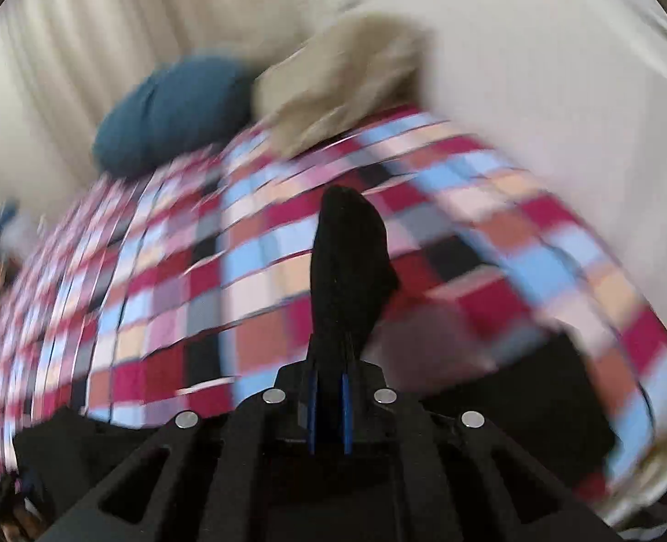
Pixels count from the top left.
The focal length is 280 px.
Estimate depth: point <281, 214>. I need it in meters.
About 0.398 m
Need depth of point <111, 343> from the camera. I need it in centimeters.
About 32.7 cm
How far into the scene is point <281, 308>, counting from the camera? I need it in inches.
About 11.4 in
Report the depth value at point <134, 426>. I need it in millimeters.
About 235 mm
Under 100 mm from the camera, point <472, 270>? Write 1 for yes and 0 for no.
0
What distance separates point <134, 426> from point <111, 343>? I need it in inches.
About 6.3 in
